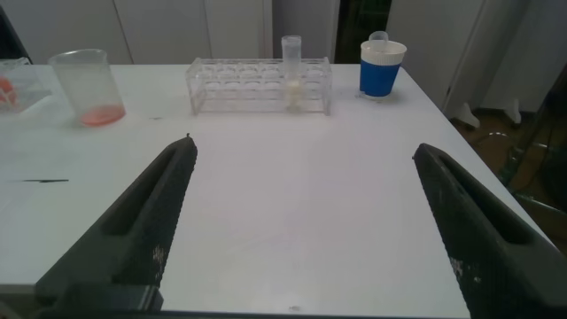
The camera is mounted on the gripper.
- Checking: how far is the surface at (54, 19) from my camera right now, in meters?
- The camera is 1.218 meters from the surface at (54, 19).
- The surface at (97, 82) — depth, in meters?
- Somewhere near 0.442 meters.
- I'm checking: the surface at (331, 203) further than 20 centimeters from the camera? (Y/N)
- Y
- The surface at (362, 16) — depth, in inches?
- Its depth is about 99.0 inches.
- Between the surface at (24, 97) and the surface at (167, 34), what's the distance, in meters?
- 0.943 meters or so.
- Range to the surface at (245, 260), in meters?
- Roughly 0.282 meters from the viewpoint.
